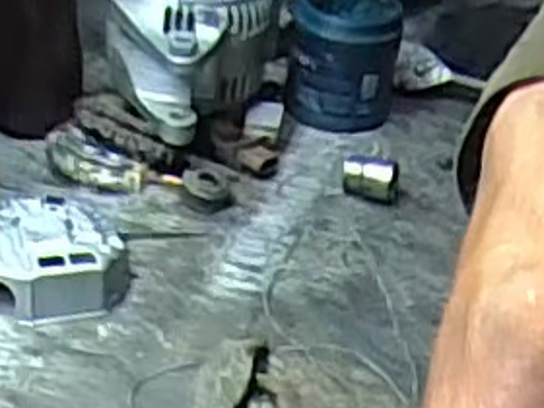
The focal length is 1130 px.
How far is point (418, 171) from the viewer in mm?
940

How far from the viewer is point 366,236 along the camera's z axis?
0.866 meters

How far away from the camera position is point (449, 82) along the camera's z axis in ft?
3.553

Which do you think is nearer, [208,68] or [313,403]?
[313,403]

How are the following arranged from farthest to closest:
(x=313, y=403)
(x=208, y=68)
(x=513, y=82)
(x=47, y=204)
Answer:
(x=208, y=68), (x=47, y=204), (x=313, y=403), (x=513, y=82)

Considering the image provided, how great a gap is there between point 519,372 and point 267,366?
1.660ft

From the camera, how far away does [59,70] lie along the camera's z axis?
0.890 m

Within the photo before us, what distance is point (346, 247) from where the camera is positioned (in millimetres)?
842

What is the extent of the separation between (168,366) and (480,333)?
515 mm

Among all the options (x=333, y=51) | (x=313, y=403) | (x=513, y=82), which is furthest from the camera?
(x=333, y=51)

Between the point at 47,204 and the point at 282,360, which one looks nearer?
the point at 282,360

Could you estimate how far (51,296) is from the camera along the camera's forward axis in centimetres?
72.3

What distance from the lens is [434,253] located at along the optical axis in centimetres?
85.2

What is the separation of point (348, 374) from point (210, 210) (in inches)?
8.12

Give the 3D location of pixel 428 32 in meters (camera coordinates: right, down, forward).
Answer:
(0.165, -0.182, 1.204)

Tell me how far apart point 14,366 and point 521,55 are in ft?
1.622

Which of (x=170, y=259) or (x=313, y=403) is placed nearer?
(x=313, y=403)

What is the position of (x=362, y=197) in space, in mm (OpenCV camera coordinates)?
(71, -5, 895)

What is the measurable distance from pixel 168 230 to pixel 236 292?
0.282 feet

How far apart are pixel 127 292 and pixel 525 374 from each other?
58.3 cm

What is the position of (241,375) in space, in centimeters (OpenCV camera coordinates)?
(-1.8, 10.0, 65.6)

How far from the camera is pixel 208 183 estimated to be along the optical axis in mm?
880

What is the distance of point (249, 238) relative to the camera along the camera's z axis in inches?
32.88
